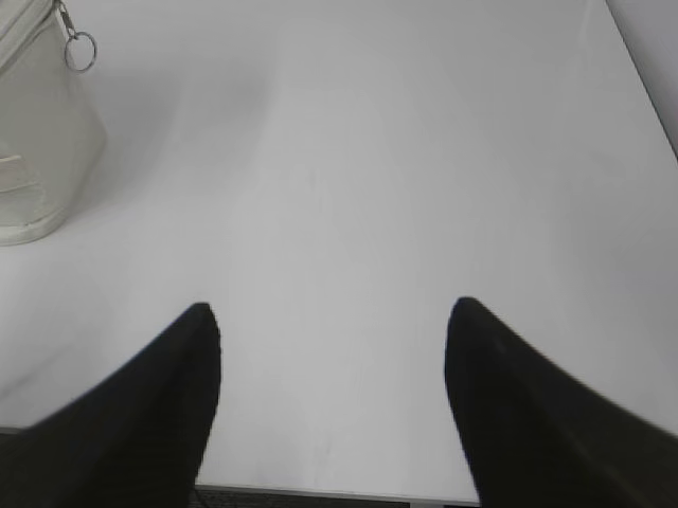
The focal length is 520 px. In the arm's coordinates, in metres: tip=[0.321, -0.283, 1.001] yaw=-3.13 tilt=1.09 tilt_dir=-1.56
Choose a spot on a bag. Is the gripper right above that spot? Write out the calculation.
Bag: at (53, 134)
Spot straight below the gripper: below the picture
Gap right in the picture ≈ -0.201 m
Gap up in the picture ≈ 0.240 m
Picture right, in the arm's axes = (cos(yaw), sin(yaw)) = (cos(-3.13), sin(-3.13)) = (-1.000, -0.012)
Picture up, in the arm's axes = (-sin(yaw), cos(yaw)) = (0.012, -1.000)
Move = gap right × picture right + gap up × picture up = -0.201 × (-1.000, -0.012) + 0.240 × (0.012, -1.000) = (0.204, -0.238) m
Target = tip + move = (0.321, -0.283) + (0.204, -0.238) = (0.525, -0.521) m
Length of the move = √(0.204² + (-0.238)²) = 0.313 m
Lined up (within 0.02 m)? 0.313 ≥ 0.02, so no
